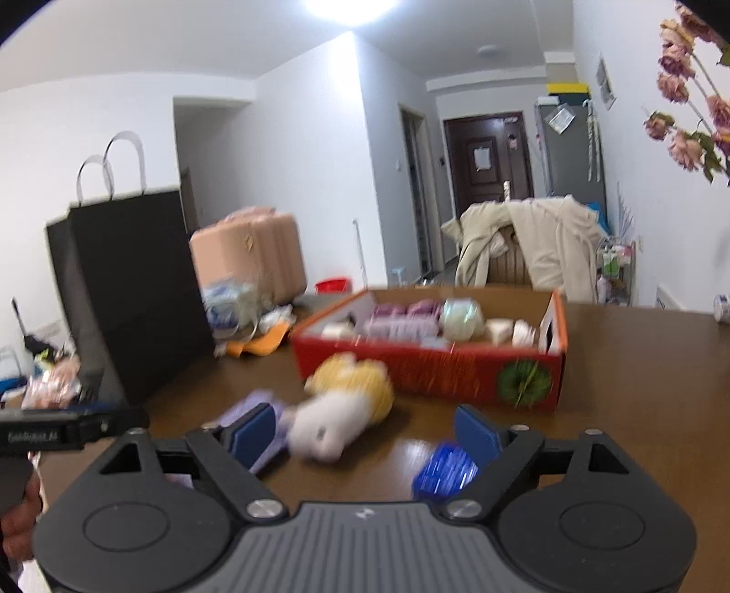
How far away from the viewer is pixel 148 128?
83.14 inches

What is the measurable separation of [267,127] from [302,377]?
3550mm

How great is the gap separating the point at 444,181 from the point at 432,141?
1.996ft

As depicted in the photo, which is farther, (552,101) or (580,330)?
(552,101)

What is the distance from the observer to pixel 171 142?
2.347 metres

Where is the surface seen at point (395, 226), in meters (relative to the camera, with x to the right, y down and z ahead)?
(0.273, -1.003, 3.190)

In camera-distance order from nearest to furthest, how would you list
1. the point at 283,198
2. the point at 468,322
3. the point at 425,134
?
the point at 468,322 < the point at 283,198 < the point at 425,134

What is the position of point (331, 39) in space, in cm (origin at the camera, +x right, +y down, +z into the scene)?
(-33.8, -274.4, 232.5)

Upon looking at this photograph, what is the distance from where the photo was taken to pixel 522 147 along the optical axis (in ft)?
12.249

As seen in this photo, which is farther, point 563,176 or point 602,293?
point 563,176

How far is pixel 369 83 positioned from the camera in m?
2.576

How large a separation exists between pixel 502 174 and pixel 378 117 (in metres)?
2.169

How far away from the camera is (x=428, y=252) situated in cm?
404.6

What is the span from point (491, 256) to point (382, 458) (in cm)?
99.8

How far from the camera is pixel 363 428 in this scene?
0.316 meters

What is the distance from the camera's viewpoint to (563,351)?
11.05 inches

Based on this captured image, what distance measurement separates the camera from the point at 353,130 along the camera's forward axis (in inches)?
104.04

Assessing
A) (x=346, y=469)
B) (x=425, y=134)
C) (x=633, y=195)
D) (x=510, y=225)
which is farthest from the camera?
(x=425, y=134)

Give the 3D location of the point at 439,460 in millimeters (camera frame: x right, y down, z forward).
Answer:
(56, 100, 244)

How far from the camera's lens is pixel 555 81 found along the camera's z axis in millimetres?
2415

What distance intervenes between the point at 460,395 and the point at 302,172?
3.244 meters

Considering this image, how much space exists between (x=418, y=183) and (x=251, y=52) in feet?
7.898

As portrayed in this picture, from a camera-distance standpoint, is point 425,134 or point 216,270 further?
point 425,134
